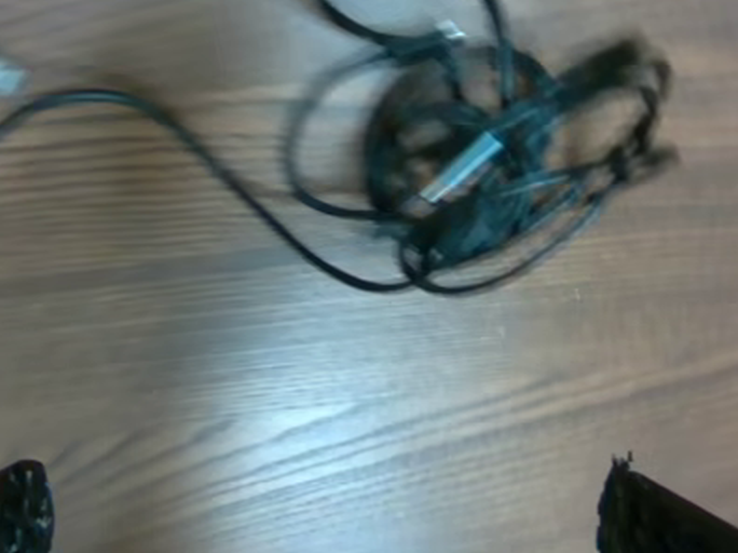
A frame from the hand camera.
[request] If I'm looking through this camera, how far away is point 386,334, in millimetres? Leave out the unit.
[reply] 310
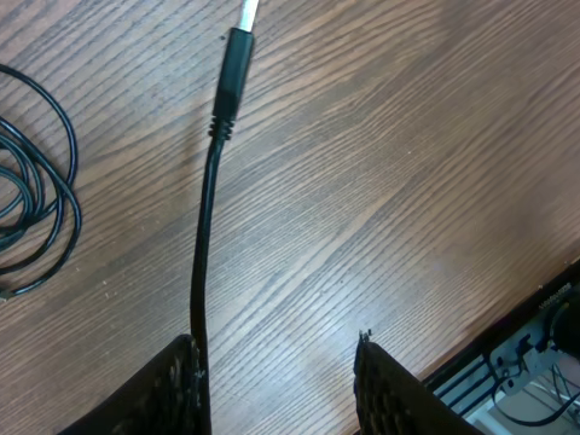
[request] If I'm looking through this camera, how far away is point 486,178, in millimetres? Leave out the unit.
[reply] 397
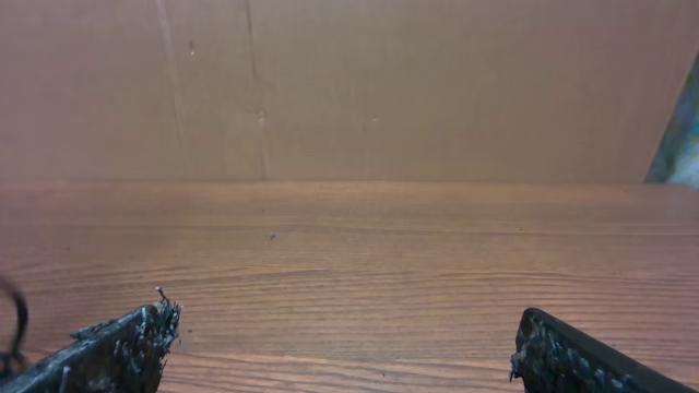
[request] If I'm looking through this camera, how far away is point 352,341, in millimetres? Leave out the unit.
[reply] 316
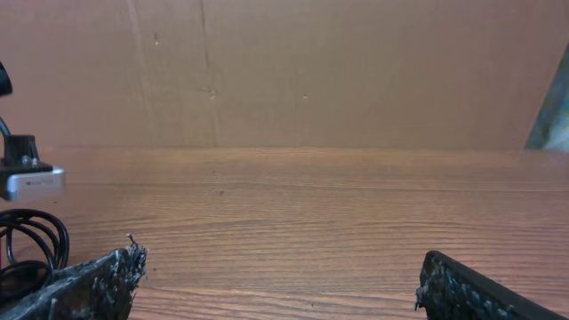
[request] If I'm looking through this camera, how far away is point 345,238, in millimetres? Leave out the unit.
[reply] 371
